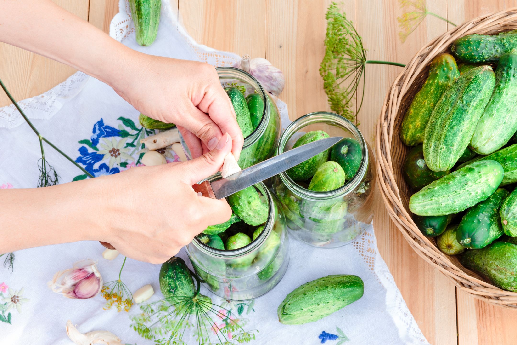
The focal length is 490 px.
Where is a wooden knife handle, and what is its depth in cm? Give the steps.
Position in the image: (197, 189)
Edge pixels: (105, 246), (211, 186)
Apparent size = √((211 - 105)² + (246 - 186)²) = 122 px
True size ≈ 10.2 cm
Distance from the camera = focal length · true size / apparent size = 490 · 10.2 / 122 = 41.0 cm
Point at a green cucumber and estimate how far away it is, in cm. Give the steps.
Position in the image: (457, 117)
Edge pixels: (429, 168), (485, 66)
Apparent size = √((485 - 429)² + (168 - 66)²) = 116 px
True size ≈ 10.6 cm
Distance from the camera = focal length · true size / apparent size = 490 · 10.6 / 116 = 44.8 cm
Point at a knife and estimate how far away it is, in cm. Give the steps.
Position in the image: (260, 171)
Edge pixels: (101, 242), (340, 136)
Apparent size = √((340 - 101)² + (242 - 136)²) = 261 px
True size ≈ 22.0 cm
Distance from the camera = focal length · true size / apparent size = 490 · 22.0 / 261 = 41.3 cm
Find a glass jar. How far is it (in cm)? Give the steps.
Position in the image: (331, 205)
Edge pixels: (322, 112), (331, 247)
Apparent size = √((331 - 322)² + (247 - 112)²) = 135 px
True size ≈ 13.1 cm
Distance from the camera = focal length · true size / apparent size = 490 · 13.1 / 135 = 47.5 cm
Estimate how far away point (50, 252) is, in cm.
54.2
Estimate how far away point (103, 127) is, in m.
0.569
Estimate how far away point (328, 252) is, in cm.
53.3
